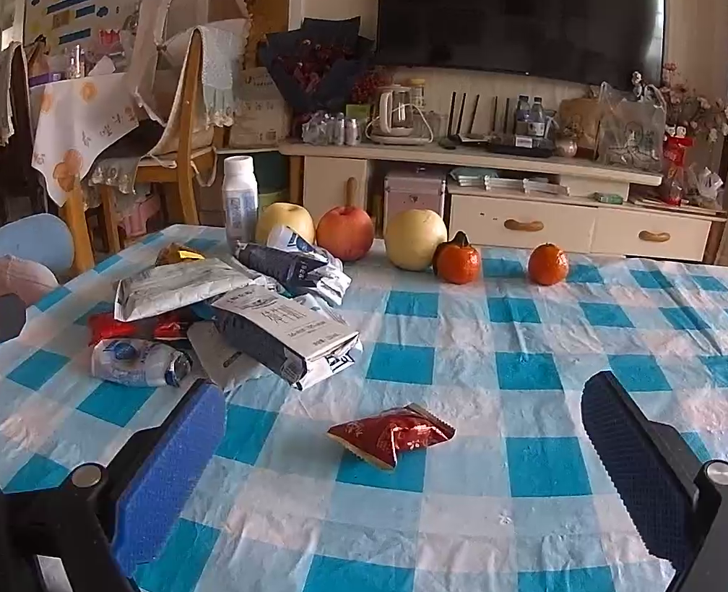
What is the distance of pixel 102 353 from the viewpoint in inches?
13.42

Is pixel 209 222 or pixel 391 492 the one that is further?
pixel 209 222

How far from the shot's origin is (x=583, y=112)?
1491mm

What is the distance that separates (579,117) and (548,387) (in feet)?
5.131

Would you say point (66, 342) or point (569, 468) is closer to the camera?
point (569, 468)

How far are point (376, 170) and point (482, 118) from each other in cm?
51.6

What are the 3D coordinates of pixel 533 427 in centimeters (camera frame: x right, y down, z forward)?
(12.3, 10.0, 30.2)

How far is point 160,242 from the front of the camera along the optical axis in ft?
2.089

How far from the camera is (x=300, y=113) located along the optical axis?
62.94 inches

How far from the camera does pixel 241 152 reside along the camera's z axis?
1.644 metres

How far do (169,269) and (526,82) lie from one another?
1.651 meters

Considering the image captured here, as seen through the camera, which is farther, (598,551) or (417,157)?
(417,157)

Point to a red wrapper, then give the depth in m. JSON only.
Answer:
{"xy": [391, 433], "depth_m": 0.266}

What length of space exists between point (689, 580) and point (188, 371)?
1.213ft

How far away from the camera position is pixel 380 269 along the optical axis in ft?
1.839

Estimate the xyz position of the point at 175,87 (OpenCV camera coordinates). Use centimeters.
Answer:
(-68.7, -72.0, 134.8)

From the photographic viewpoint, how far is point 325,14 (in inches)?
61.72

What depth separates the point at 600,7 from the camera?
51.17 inches

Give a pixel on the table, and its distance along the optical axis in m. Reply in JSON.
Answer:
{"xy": [552, 507], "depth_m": 0.234}
